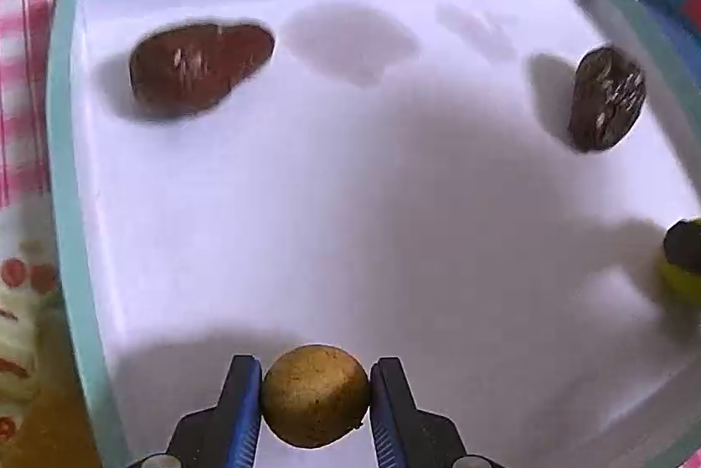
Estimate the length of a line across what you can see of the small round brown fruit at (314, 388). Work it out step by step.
Physical size ≈ 2.5 cm
Edges: (308, 344), (323, 447)
Size in the image = √((323 − 308)² + (447 − 344)²) = 104 px
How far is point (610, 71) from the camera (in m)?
0.193
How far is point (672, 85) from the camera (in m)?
0.225
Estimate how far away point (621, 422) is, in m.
0.158
